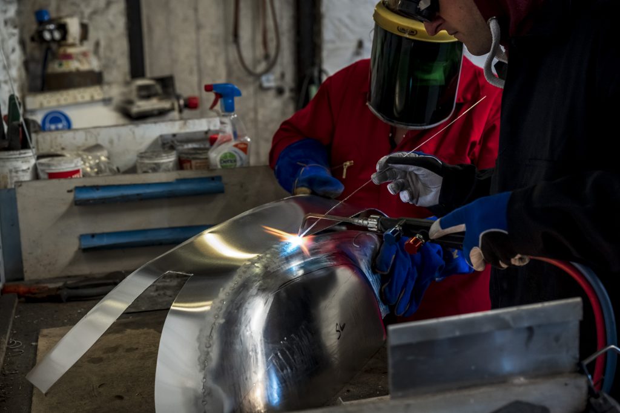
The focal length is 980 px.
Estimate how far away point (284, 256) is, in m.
2.161
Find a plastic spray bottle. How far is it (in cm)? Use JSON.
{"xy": [229, 130], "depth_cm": 345.0}
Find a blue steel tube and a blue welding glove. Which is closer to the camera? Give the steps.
Blue steel tube: pixel (147, 190), depth ≈ 305.9 cm
Blue welding glove: pixel (482, 231), depth ≈ 188.9 cm
Comparison: 188.9 < 305.9
Closer: blue welding glove
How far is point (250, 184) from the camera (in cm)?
317.1
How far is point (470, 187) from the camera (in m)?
2.355
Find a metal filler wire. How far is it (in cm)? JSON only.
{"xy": [405, 155], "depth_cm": 239.0}
